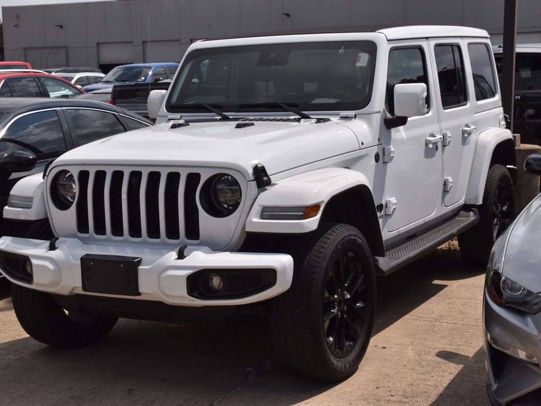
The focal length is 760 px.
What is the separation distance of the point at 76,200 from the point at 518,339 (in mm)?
2328

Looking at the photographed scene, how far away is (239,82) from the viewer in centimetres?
530

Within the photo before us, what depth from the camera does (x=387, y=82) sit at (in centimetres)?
504

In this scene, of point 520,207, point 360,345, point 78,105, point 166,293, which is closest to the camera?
point 166,293

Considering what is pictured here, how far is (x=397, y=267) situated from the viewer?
4.81 m

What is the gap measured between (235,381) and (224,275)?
0.90 meters

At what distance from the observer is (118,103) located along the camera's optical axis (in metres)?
9.50

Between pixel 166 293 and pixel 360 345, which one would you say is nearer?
pixel 166 293

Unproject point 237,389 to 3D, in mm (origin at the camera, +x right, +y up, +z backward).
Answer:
(-181, -1015, -4135)

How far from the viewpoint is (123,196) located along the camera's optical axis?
12.9ft

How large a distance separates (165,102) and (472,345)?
2.70 meters

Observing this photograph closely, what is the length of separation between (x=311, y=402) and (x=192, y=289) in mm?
889

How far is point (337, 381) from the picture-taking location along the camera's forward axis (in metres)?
4.13

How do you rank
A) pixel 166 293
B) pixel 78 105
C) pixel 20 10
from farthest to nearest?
1. pixel 20 10
2. pixel 78 105
3. pixel 166 293

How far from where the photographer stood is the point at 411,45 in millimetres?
5455

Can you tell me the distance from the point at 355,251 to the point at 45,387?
1883 millimetres

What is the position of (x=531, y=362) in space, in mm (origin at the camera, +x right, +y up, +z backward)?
(1071, -656, -3126)

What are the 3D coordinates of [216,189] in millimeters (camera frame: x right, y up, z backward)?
(-271, 68, -3835)

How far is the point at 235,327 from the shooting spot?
5.23m

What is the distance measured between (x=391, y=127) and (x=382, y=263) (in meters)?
0.90

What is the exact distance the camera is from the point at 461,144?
601 centimetres

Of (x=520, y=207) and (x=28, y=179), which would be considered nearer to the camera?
(x=28, y=179)
